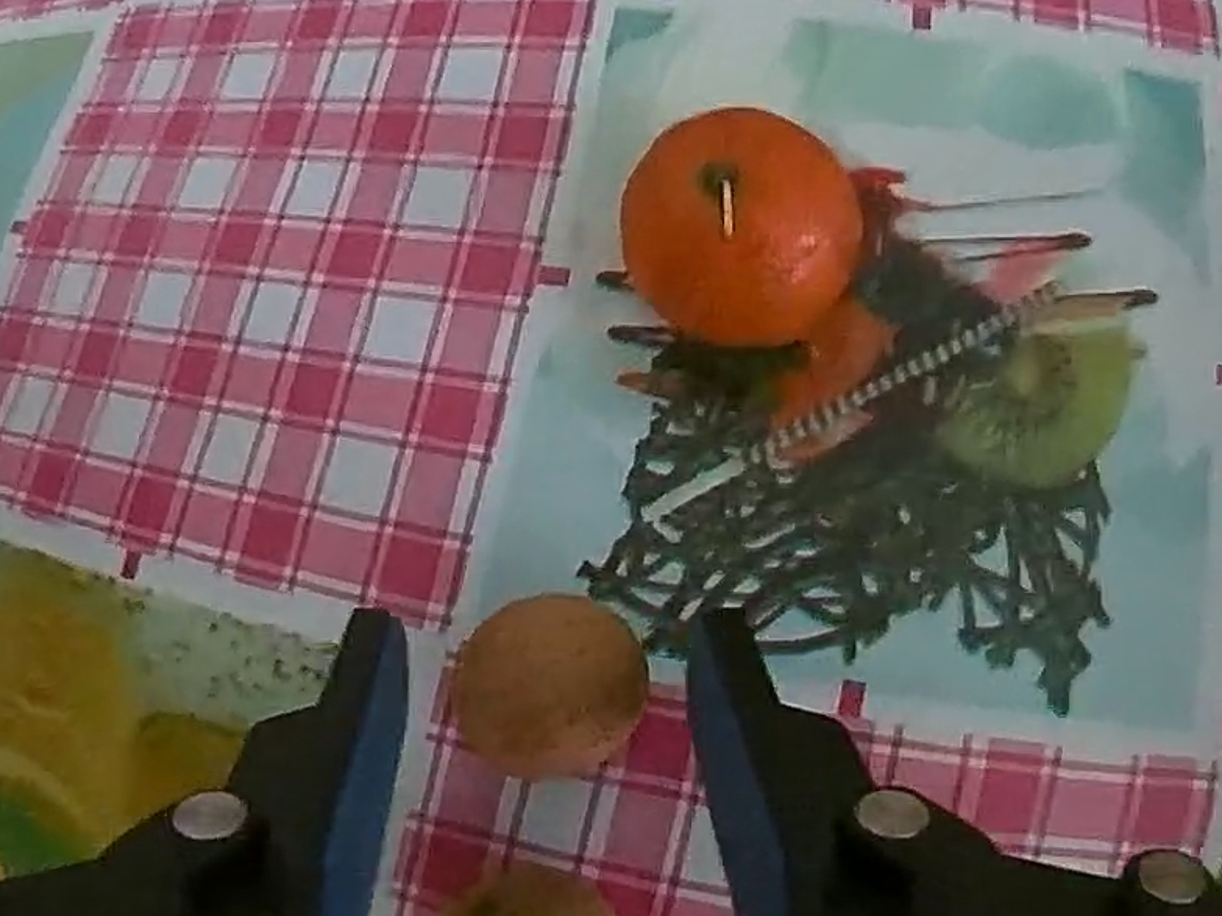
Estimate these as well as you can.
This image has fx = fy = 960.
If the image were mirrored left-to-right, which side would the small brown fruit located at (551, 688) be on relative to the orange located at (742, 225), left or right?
right
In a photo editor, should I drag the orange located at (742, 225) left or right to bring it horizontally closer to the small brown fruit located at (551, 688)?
left
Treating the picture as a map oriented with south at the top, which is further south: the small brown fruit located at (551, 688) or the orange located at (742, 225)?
the orange
